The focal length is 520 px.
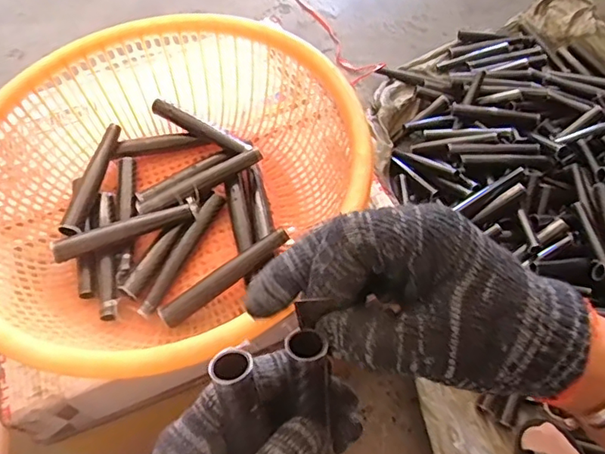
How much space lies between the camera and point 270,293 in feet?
0.776

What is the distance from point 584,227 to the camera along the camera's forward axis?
0.785 metres

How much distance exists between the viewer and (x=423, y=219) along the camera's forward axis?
0.728 ft

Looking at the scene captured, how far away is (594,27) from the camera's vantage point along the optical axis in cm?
104.9

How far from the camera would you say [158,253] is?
550mm

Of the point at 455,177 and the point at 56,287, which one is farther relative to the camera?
the point at 455,177

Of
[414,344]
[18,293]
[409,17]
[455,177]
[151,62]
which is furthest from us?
[409,17]

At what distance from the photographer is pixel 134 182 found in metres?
0.613

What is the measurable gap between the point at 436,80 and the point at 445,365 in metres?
0.892

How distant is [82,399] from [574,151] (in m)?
0.789

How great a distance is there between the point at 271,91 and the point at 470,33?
0.640 m

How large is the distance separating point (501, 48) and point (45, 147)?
0.886 meters

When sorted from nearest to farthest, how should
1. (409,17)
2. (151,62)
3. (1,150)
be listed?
(1,150) → (151,62) → (409,17)

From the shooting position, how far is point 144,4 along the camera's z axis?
1252mm

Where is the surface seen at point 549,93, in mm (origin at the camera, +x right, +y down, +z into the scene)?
(450, -244, 944)

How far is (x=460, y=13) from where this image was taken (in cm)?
117.2

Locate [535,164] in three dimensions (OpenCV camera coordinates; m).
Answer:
(0.383, -0.104, 0.860)

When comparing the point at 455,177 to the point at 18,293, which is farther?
the point at 455,177

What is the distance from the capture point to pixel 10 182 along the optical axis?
55.3cm

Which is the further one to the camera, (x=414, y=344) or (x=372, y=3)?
(x=372, y=3)

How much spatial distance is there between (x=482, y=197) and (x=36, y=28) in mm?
1102

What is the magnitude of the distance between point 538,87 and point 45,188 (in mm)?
840

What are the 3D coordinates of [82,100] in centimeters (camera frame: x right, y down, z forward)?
(-26.4, -15.2, 60.5)
